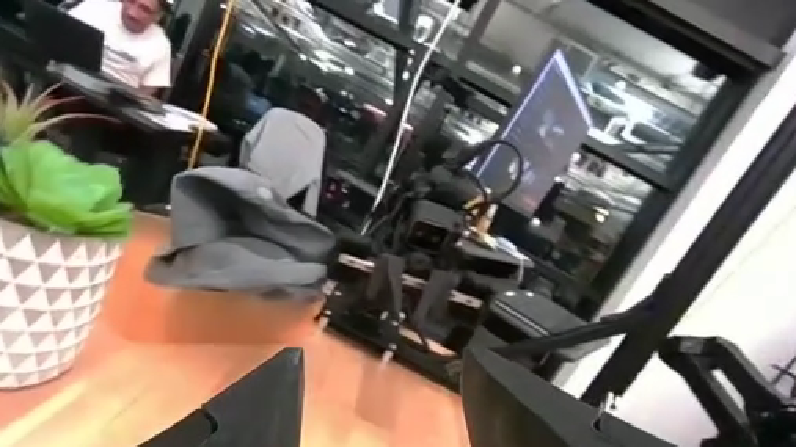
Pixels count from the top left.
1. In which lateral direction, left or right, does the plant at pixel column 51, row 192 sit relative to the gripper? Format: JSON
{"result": "left"}
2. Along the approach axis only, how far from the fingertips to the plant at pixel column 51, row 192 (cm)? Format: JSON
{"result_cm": 23.9}
